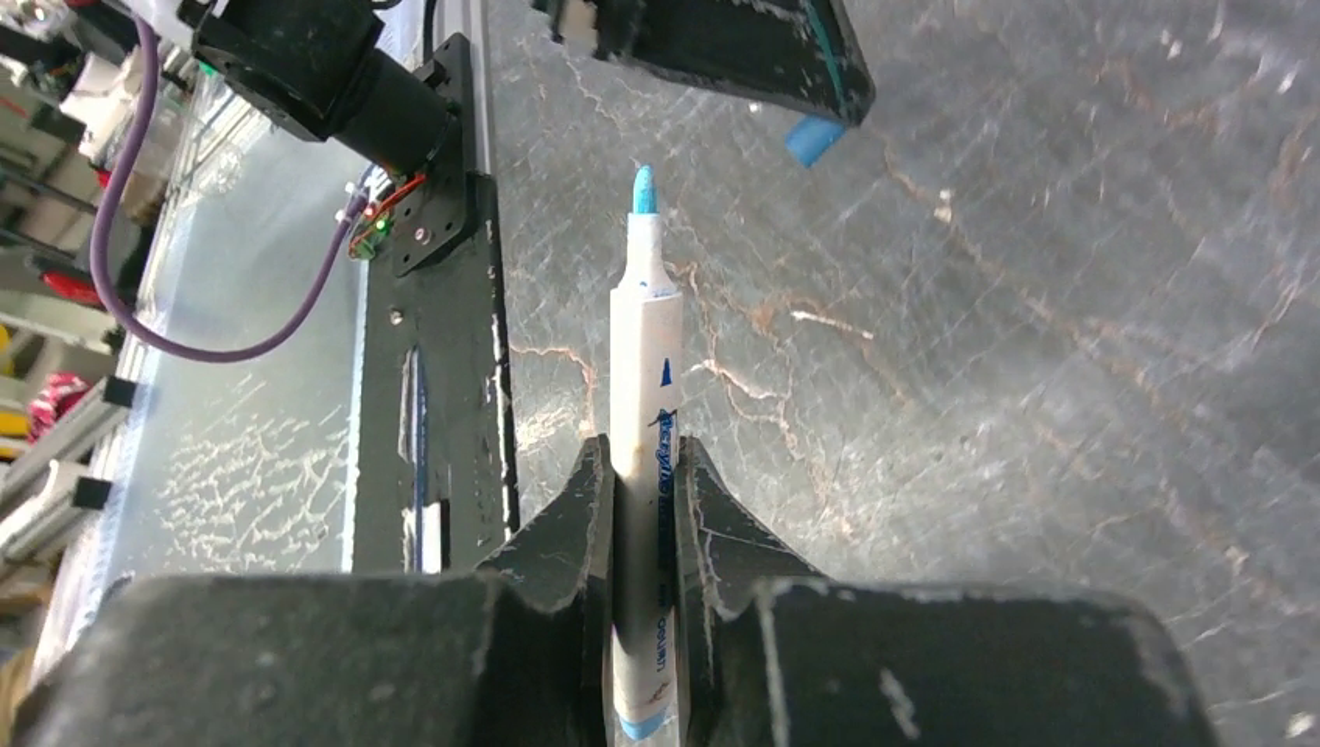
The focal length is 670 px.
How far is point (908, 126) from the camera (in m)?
0.251
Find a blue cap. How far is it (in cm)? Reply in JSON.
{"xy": [817, 133], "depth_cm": 21.5}
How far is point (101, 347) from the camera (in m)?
3.138
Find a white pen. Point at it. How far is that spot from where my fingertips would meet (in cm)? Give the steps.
Where the fingertips would meet: pixel (649, 451), depth: about 15.0 cm
White pen: pixel (643, 299), depth: about 10.9 cm
Ahead = object depth - fingertip depth = 10.9 - 15.0 = -4.1 cm
Right of the fingertips: about 0.0 cm
Down from the fingertips: about -2.9 cm
Straight-line distance = sqrt(ahead^2 + right^2 + down^2) = sqrt((-4.1)^2 + 0.0^2 + (-2.9)^2) = 5.0 cm
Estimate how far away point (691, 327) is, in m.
0.280
